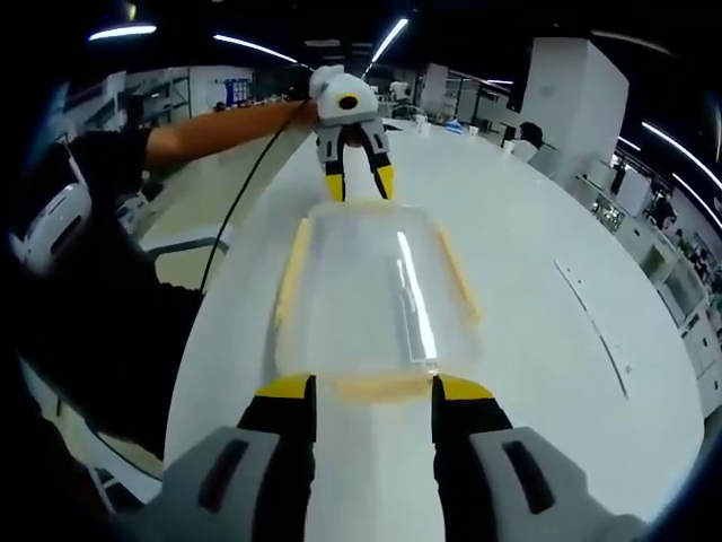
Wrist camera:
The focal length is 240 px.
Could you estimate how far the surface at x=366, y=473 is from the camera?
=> Depth: 139 mm.
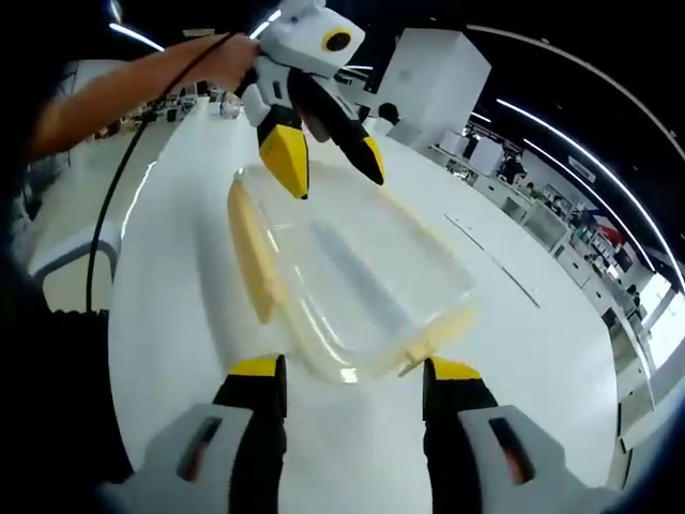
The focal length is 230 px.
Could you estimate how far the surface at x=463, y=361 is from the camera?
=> Depth: 190 mm.
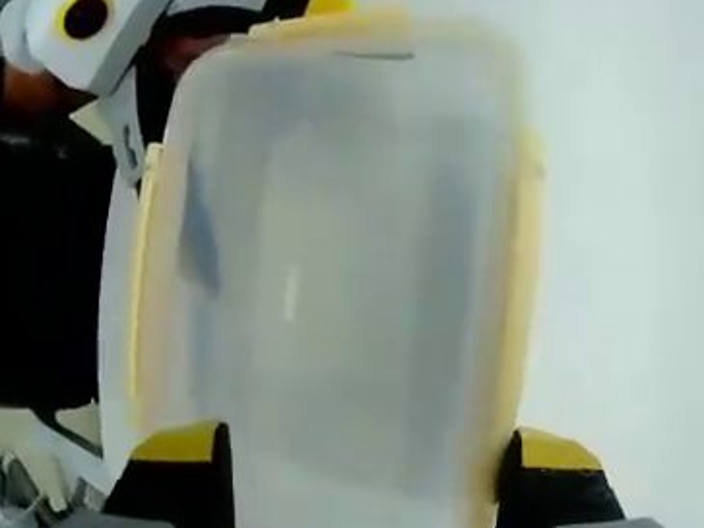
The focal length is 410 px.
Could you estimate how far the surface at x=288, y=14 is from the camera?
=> Depth: 153 mm.
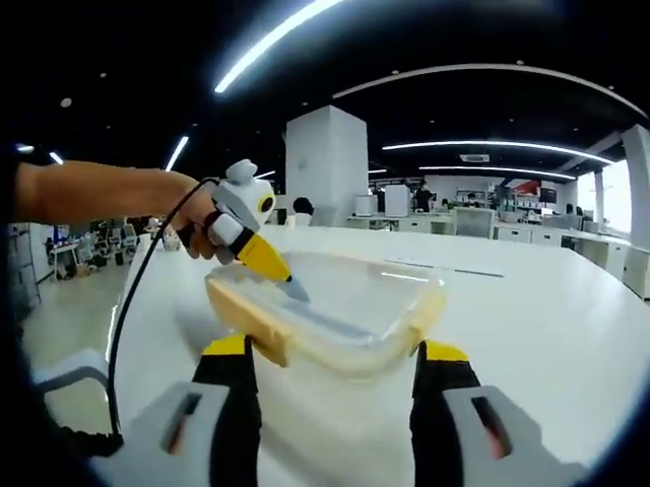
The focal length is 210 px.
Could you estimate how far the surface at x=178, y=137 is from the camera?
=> Depth: 3118 mm.
